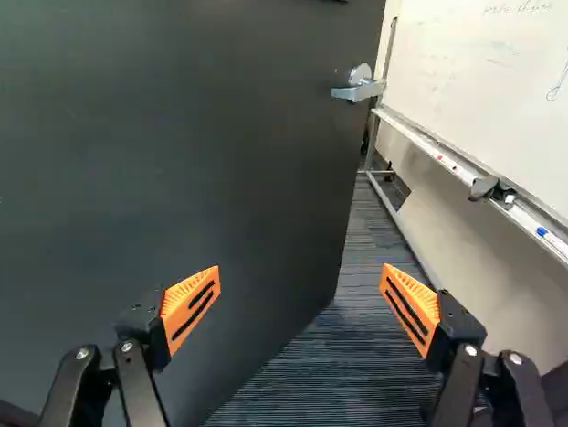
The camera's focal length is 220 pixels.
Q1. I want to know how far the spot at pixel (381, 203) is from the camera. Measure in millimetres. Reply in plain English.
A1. The estimated depth of the spot at pixel (381, 203) from the camera is 1843 mm.

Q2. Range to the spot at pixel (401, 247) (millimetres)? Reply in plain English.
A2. The spot at pixel (401, 247) appears at a camera distance of 1424 mm.

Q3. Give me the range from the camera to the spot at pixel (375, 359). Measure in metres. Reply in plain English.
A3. The spot at pixel (375, 359) sits 0.90 m from the camera.

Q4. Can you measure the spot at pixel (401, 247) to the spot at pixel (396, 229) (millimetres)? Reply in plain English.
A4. The distance of the spot at pixel (401, 247) from the spot at pixel (396, 229) is about 176 mm.

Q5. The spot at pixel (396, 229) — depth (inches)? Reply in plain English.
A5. Relative to the camera, the spot at pixel (396, 229) sits at a depth of 61 in.

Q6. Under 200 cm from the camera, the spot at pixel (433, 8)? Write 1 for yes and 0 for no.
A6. 1

